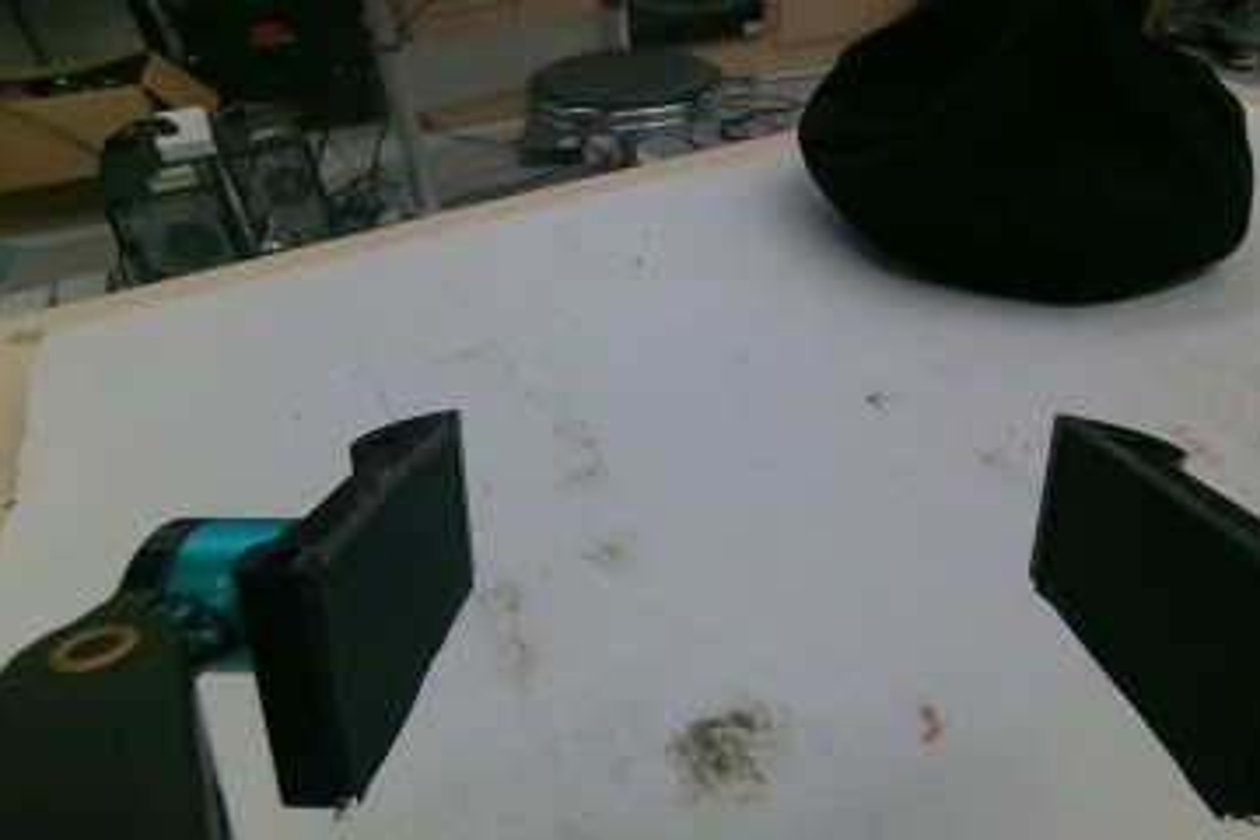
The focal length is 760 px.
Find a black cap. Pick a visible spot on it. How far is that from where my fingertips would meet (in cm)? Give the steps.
Where the fingertips would meet: pixel (744, 470), depth ≈ 11.4 cm
Black cap: pixel (1030, 148), depth ≈ 35.4 cm
Forward = object depth − fingertip depth = 35.4 − 11.4 = 24.0 cm
Right of the fingertips ≈ 15.5 cm
Down from the fingertips ≈ -13.5 cm
Distance = √(forward² + right² + down²) = √(24.0² + 15.5² + (-13.5)²) = 31.6 cm
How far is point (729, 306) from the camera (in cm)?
36.9
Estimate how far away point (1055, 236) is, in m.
0.348
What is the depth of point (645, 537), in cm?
25.6
